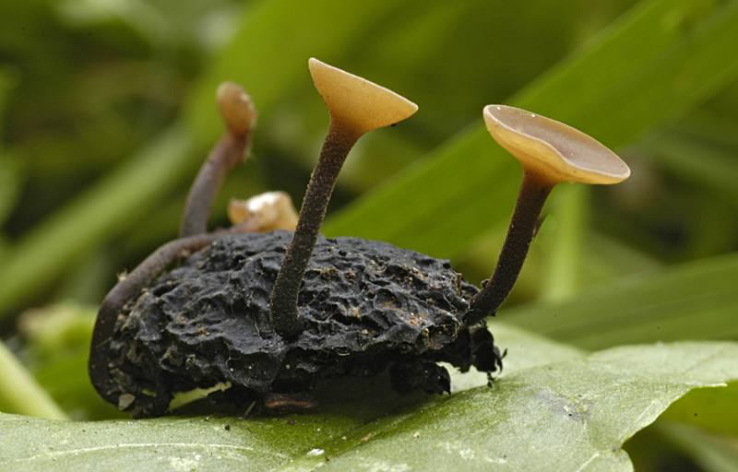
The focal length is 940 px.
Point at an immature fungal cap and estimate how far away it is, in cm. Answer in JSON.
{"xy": [553, 147], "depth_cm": 3.6}
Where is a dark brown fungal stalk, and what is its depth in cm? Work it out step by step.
Pixel: (190, 229)
Endpoints: (93, 383), (251, 101)
Apparent span = √((251 − 93)² + (383 − 101)²) = 323 px
Real span ≈ 1.7 cm
Distance from the camera = focal length × real span / apparent span = 940 × 1.7 / 323 = 4.9 cm
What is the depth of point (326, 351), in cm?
4.0
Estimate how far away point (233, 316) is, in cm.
4.2
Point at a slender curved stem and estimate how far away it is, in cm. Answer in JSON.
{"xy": [308, 230], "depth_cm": 3.9}
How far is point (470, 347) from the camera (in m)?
0.04
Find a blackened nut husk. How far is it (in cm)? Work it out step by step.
Pixel: (333, 312)
Endpoints: (114, 336), (482, 323)
Apparent span = √((482 − 114)² + (336 − 323)²) = 368 px
Real span ≈ 1.6 cm
Distance from the camera = focal length × real span / apparent span = 940 × 1.6 / 368 = 4.1 cm
